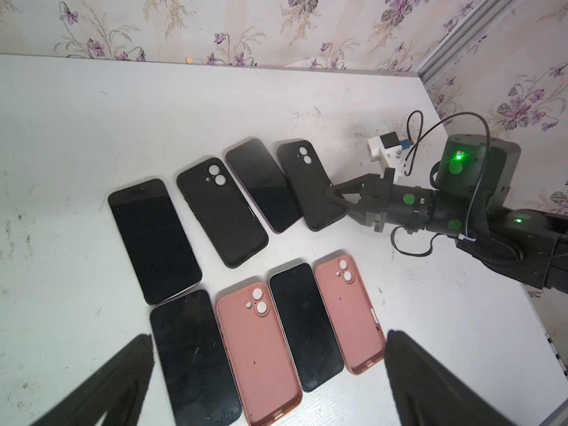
Q1. length the dark phone case near column 220, row 207 please
Use m. Round it.
A1. I'd say 0.15 metres.

Q2. How wide should I open the fingers to get around the dark phone case near column 220, row 207 in m? Round it.
A2. 0.07 metres wide.

